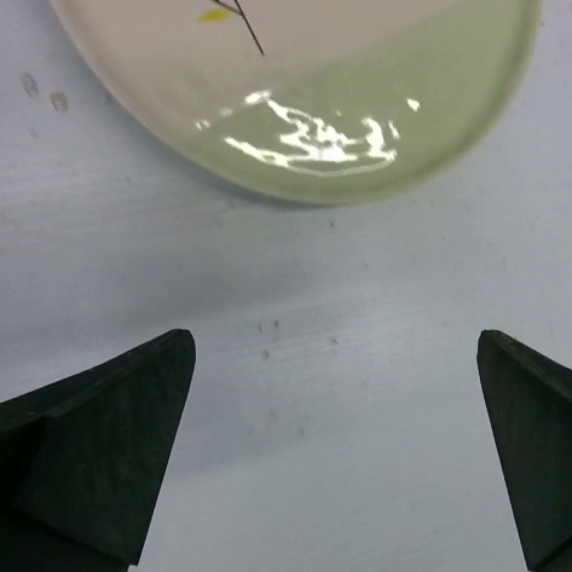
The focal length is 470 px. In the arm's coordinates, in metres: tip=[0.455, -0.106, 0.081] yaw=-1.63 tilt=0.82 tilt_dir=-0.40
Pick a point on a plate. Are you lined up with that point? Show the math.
Plate: at (324, 100)
Spot straight below the gripper: (284, 303)
Offset right in the image ≈ 0.015 m
Offset up in the image ≈ 0.088 m
Image right, in the arm's axes = (cos(yaw), sin(yaw)) = (cos(-1.63), sin(-1.63)) = (-0.059, -0.998)
Image up, in the arm's axes = (-sin(yaw), cos(yaw)) = (0.998, -0.059)
Move = offset right · image right + offset up · image up = 0.015 · (-0.059, -0.998) + 0.088 · (0.998, -0.059) = (0.087, -0.020) m
Target = tip + move = (0.455, -0.106) + (0.087, -0.020) = (0.542, -0.126) m
Length of the move = √(0.087² + (-0.020)²) = 0.089 m
Lined up (within 0.02 m)? 0.089 ≥ 0.02, so no
